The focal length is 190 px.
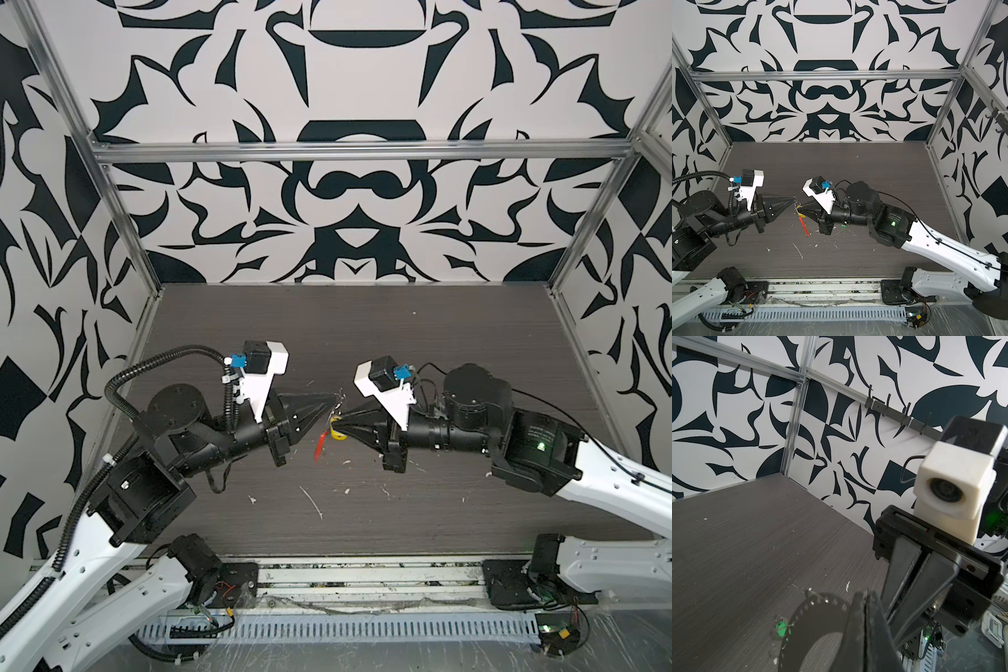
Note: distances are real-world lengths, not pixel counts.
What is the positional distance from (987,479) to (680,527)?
0.69 meters

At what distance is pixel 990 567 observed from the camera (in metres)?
0.13

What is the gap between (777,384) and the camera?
0.75 meters

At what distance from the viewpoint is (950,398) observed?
57.1 cm

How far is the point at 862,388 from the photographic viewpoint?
70.9cm

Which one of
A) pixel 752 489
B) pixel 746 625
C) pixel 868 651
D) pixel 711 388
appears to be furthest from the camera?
pixel 752 489

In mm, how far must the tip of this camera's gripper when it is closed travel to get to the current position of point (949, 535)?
96

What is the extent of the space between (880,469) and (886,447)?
3.55 inches

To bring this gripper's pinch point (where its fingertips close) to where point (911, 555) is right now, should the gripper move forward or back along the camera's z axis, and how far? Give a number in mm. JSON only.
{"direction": "forward", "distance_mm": 39}

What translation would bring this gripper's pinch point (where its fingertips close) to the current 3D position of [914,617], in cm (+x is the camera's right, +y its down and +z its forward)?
(3.4, 1.8, 1.8)

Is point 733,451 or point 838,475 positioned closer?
point 733,451

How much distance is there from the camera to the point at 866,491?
2.735ft

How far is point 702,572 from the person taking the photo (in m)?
0.49

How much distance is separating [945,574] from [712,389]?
0.74 metres

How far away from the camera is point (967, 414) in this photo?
0.56m

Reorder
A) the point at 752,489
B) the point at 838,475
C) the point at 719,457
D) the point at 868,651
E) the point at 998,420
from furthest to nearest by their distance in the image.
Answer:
the point at 838,475, the point at 752,489, the point at 719,457, the point at 998,420, the point at 868,651

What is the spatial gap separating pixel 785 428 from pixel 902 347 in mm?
573

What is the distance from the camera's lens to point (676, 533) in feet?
1.81

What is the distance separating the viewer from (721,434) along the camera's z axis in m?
0.68

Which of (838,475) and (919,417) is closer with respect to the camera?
(919,417)

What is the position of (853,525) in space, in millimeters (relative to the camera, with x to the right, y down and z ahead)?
(65, 85, 817)

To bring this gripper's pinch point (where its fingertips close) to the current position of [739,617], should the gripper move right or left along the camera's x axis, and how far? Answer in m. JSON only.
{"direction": "left", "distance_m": 0.218}

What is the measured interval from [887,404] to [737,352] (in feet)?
1.54

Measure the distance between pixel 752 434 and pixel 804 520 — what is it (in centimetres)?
37.4

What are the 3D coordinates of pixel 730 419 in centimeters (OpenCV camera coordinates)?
(-36.3, -26.8, 68.0)

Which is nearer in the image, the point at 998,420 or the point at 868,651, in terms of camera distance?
the point at 868,651

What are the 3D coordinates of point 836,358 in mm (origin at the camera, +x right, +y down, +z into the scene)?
(-11, -536, 727)
